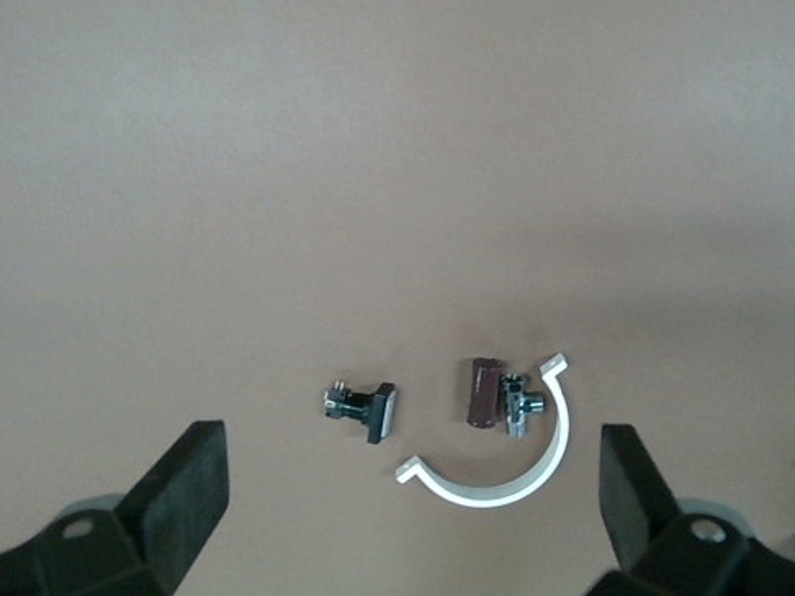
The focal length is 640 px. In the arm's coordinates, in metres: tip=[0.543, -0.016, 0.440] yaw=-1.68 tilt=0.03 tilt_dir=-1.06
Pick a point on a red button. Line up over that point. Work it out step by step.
Red button: at (485, 393)
Going straight down, the gripper lands at: (431, 253)
Offset right in the image ≈ 0.048 m
Offset up in the image ≈ -0.133 m
Image right, in the arm's axes = (cos(yaw), sin(yaw)) = (cos(-1.68), sin(-1.68)) = (-0.109, -0.994)
Image up, in the arm's axes = (-sin(yaw), cos(yaw)) = (0.994, -0.109)
Move = offset right * image right + offset up * image up = 0.048 * (-0.109, -0.994) + (-0.133) * (0.994, -0.109) = (-0.137, -0.033) m
Goal = tip + move = (0.543, -0.016) + (-0.137, -0.033) = (0.406, -0.049) m
Distance to move = sqrt((-0.137)^2 + (-0.033)^2) = 0.141 m
Already lined up (within 0.02 m)? 0.141 >= 0.02, so no
